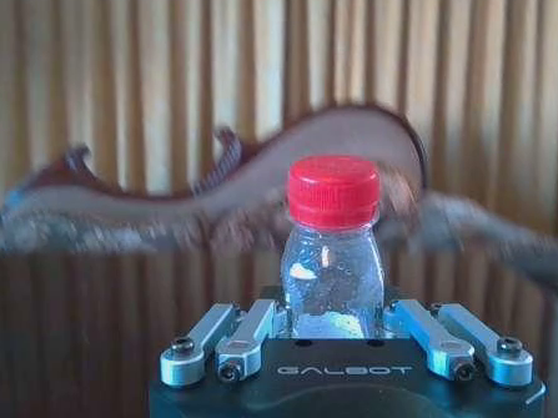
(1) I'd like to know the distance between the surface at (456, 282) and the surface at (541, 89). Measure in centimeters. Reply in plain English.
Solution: distance from the surface at (456, 282) to the surface at (541, 89) is roughly 226 cm
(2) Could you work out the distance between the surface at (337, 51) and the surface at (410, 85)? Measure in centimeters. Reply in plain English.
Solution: distance from the surface at (337, 51) to the surface at (410, 85) is roughly 41 cm
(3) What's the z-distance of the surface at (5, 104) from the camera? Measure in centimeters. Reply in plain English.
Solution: The distance from the camera to the surface at (5, 104) is 241 cm.
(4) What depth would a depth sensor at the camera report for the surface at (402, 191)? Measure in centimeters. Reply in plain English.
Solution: The distance from the camera to the surface at (402, 191) comes out to 169 cm.
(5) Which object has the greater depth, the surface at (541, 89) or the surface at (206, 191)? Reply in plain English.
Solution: Comparing the surface at (541, 89) with the surface at (206, 191), the object at greater depth is the surface at (541, 89).
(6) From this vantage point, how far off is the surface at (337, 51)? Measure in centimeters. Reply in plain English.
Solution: The surface at (337, 51) sits 242 cm from the camera.
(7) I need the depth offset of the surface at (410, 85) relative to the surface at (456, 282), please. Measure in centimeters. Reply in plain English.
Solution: From the camera, the surface at (410, 85) is more distant than the surface at (456, 282) by 181 cm.
